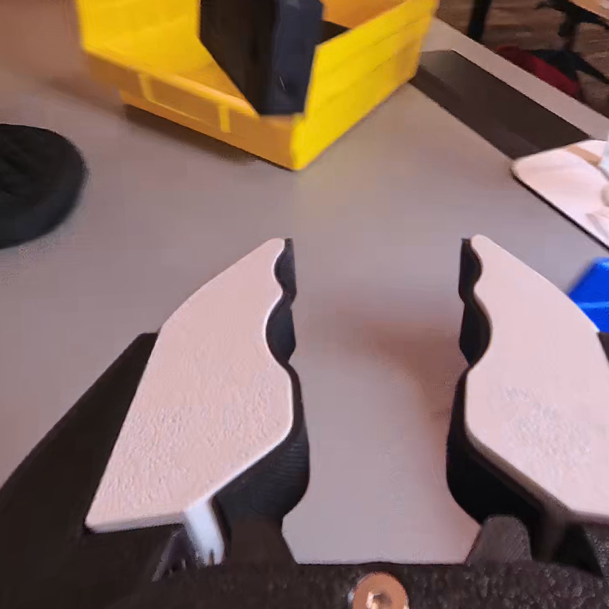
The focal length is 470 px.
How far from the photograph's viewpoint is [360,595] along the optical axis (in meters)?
0.05

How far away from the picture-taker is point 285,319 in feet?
0.35

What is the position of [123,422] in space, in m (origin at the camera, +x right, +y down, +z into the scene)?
(-0.027, 0.018, 0.081)

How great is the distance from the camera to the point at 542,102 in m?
0.53

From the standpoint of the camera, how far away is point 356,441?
0.24 metres

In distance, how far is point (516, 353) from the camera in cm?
8.2

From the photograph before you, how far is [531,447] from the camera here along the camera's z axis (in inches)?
2.65

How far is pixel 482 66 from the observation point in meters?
0.59

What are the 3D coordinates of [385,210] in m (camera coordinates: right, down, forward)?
(0.068, -0.077, 0.368)

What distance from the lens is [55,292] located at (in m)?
0.30

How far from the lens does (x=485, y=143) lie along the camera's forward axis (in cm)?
45.0
